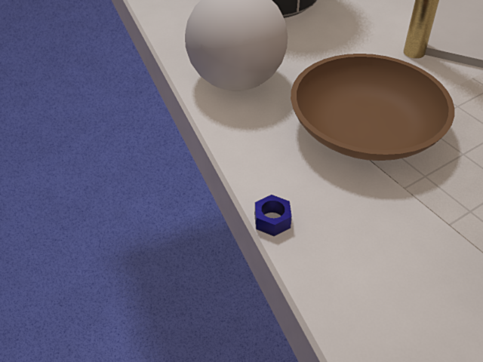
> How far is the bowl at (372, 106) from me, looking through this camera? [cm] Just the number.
33.0
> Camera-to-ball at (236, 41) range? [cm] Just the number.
30.6
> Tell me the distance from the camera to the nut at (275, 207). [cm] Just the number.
27.9
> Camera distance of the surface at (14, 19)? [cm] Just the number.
161.3
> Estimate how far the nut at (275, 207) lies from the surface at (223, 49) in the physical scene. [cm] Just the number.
8.8
